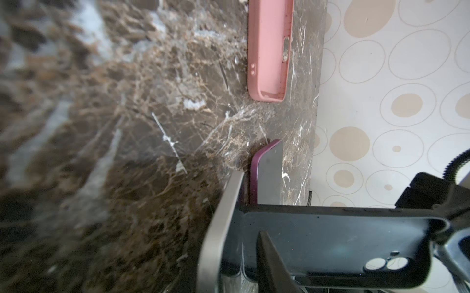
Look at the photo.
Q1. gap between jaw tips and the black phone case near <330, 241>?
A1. approx. 9 cm

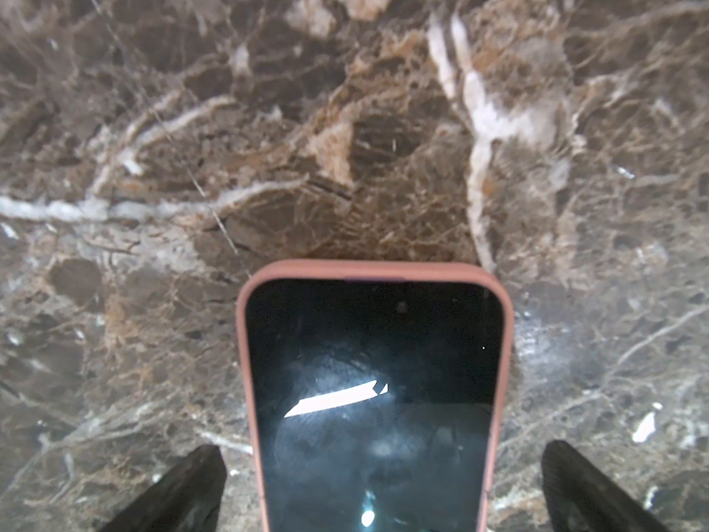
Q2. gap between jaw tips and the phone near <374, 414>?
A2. approx. 1 cm

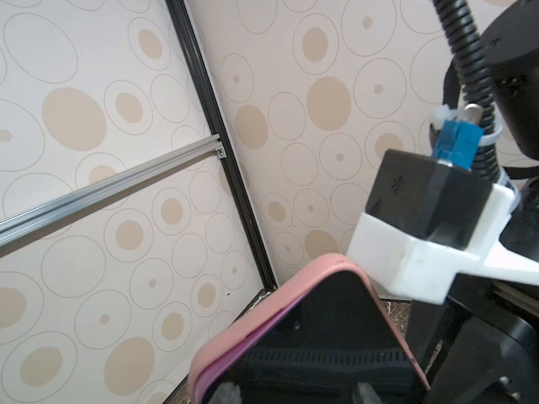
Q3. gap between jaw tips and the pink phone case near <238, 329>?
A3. approx. 3 cm

